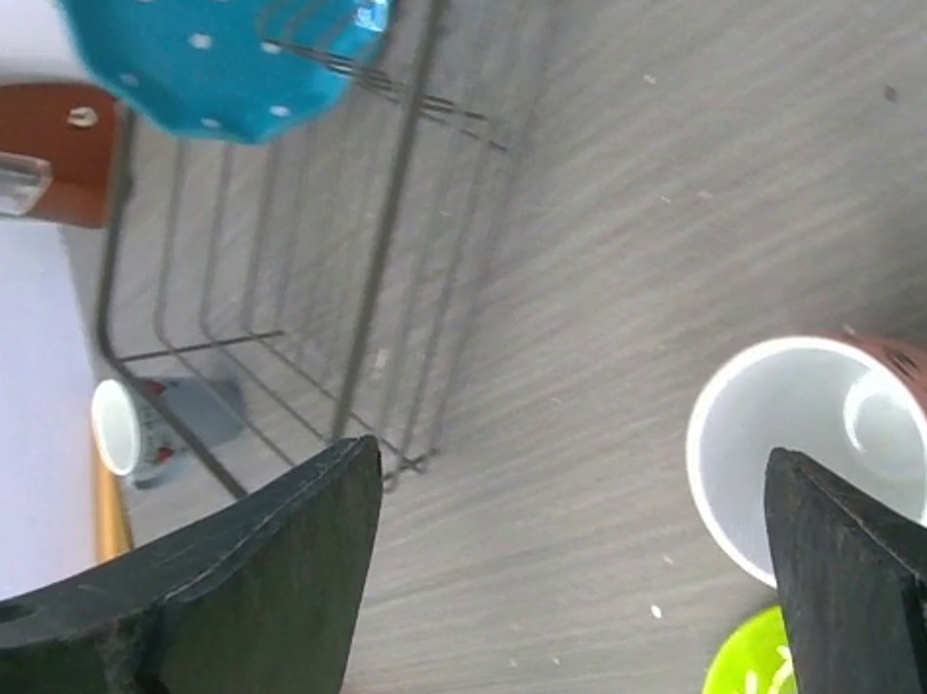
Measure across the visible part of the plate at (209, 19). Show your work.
Physical span ≈ 17.7 cm
Edge pixels: (65, 19), (388, 19)
Span in pixels = 388 − 65 = 323 px
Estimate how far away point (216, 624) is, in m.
0.084
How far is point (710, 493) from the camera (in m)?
0.283
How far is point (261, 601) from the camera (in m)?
0.096
